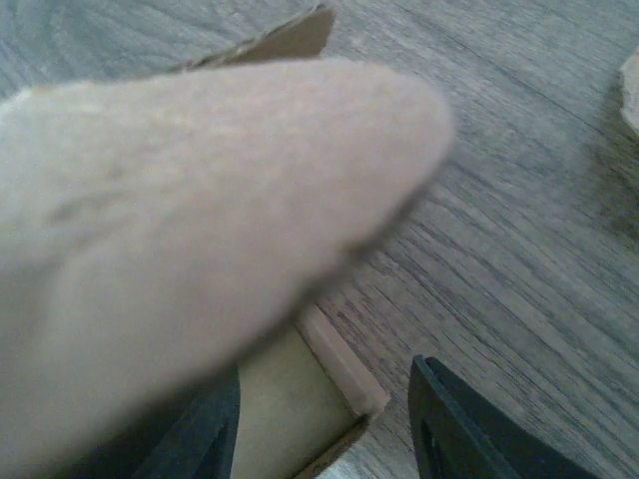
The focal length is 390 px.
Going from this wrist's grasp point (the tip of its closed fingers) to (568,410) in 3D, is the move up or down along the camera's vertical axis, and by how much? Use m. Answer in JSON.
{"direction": "down", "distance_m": 0.024}

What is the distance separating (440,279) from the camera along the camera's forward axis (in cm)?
15.3

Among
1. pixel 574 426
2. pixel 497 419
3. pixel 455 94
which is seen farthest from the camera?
pixel 455 94

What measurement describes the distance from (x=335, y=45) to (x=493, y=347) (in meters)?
0.162

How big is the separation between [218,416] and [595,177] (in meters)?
0.162

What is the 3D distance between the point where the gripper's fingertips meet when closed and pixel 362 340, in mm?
59

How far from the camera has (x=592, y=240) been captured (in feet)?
0.478

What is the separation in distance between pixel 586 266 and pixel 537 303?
23 mm

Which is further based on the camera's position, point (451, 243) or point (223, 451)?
point (451, 243)

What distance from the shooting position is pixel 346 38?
0.659 feet

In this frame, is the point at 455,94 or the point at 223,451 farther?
the point at 455,94

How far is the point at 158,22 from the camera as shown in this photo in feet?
0.772

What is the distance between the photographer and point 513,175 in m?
0.160

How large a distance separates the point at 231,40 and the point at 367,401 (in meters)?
0.199

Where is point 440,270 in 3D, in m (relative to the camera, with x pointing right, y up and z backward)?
(0.049, -0.012, -0.154)

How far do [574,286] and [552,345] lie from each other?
0.024m

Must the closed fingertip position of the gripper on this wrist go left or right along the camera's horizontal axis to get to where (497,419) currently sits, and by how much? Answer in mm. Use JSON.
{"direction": "right", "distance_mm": 28}

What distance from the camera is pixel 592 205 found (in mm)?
150

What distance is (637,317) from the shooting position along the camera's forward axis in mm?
135

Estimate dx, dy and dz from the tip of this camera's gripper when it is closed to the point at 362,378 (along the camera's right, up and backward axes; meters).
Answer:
(0.016, -0.018, -0.052)

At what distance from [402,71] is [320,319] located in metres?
0.124

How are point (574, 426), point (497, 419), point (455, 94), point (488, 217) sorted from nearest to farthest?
point (497, 419) → point (574, 426) → point (488, 217) → point (455, 94)

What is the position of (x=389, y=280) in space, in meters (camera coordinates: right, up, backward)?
(0.029, -0.017, -0.157)

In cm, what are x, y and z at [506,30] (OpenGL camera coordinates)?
(9.0, 9.9, -18.3)

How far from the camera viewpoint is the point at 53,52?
0.247 m

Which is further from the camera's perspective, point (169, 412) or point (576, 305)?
point (576, 305)

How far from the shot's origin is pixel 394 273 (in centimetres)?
15.7
